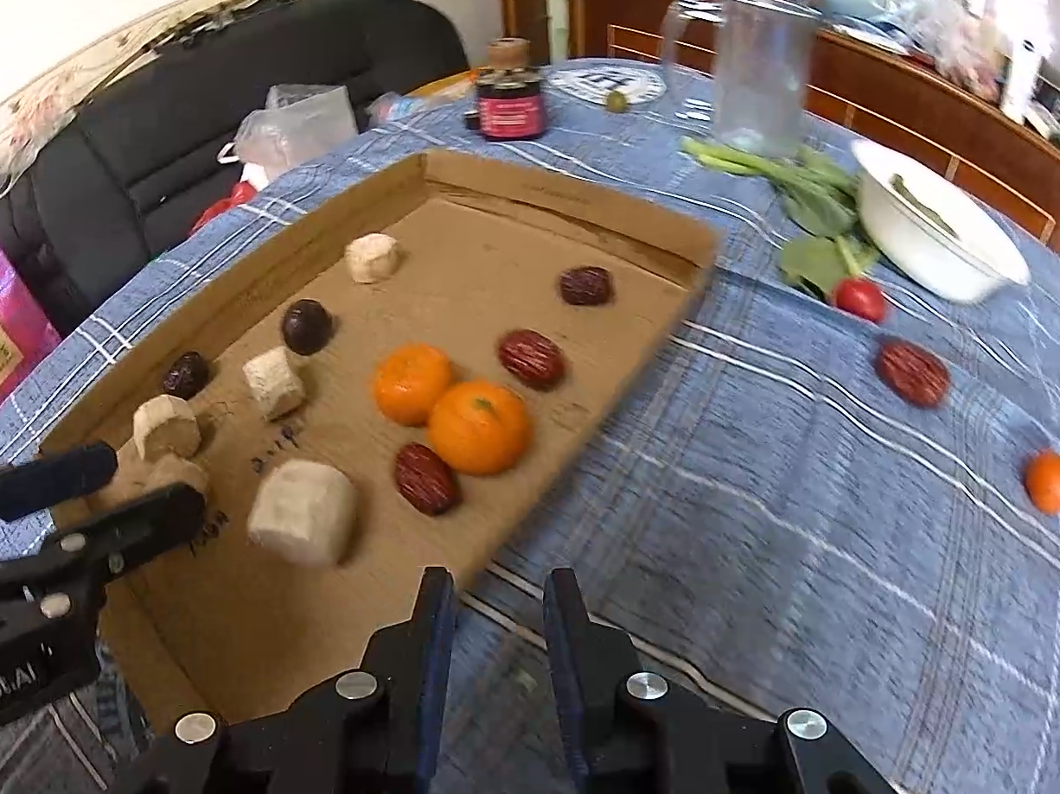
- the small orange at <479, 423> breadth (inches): 1.4
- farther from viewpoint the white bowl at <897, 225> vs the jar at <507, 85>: jar
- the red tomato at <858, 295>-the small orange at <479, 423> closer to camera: small orange
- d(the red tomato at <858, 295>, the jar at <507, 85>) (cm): 30.2
